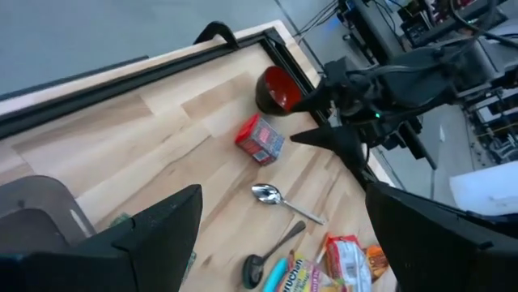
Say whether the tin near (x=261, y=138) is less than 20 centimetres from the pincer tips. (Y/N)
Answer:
N
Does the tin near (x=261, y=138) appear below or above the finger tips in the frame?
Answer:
above
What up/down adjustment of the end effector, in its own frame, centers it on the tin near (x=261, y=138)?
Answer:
9.5 centimetres down
